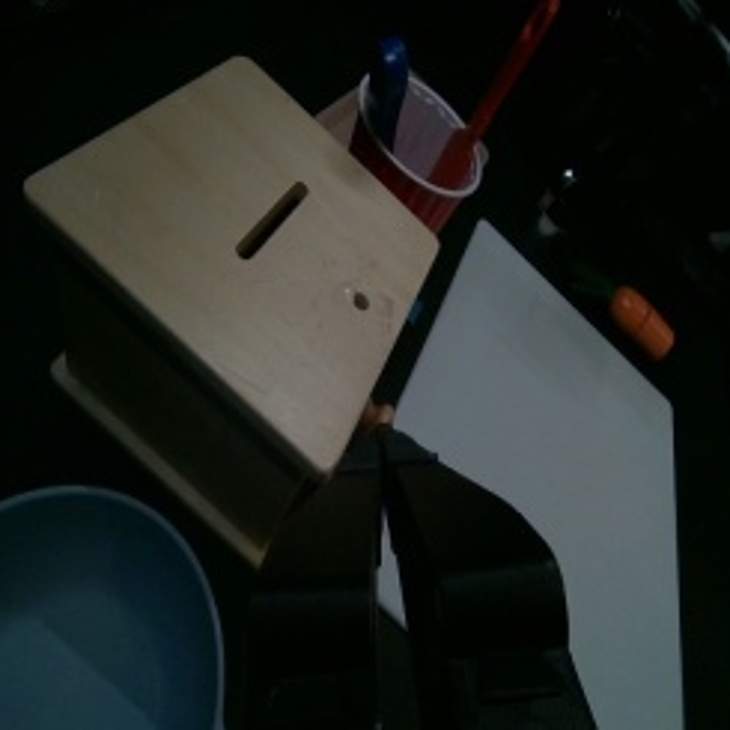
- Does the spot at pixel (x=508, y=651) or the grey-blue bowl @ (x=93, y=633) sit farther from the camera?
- The grey-blue bowl @ (x=93, y=633).
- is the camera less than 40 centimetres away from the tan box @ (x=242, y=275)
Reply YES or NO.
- YES.
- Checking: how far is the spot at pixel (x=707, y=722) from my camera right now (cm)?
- 33.9 centimetres.
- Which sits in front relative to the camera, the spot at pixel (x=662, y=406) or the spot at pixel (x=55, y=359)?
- The spot at pixel (x=55, y=359).
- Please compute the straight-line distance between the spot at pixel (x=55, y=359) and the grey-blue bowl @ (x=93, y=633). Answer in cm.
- 11.7 centimetres.
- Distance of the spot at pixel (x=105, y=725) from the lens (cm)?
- 19.1 centimetres.
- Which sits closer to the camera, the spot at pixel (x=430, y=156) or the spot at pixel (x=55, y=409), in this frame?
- The spot at pixel (x=55, y=409).
